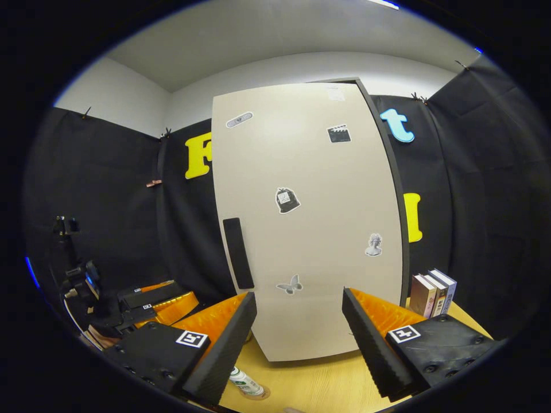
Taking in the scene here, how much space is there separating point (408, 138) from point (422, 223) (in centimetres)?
62.0

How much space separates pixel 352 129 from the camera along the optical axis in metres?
0.36

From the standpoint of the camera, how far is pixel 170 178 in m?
1.12

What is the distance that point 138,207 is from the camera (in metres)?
0.93

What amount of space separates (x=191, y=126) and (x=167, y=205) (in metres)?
0.69

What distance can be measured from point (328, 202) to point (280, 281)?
21.8cm

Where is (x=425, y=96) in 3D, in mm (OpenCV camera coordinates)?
(1212, -1085, 870)

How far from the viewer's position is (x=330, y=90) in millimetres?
375

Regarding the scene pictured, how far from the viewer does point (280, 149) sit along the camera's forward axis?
0.38 m

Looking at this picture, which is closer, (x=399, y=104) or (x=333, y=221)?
(x=333, y=221)

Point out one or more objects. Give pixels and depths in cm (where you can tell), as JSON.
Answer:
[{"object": "coaster", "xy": [260, 394]}, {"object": "cabinet door", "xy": [309, 229], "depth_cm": 36.5}, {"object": "desk", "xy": [315, 384]}]

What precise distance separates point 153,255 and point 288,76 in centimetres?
183.5

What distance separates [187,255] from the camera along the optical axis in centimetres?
101.0

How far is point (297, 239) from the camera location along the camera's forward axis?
0.37 m

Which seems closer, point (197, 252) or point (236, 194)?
point (236, 194)

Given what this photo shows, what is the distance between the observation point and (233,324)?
9.6 cm

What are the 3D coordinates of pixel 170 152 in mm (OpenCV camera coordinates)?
(-798, -457, 1179)
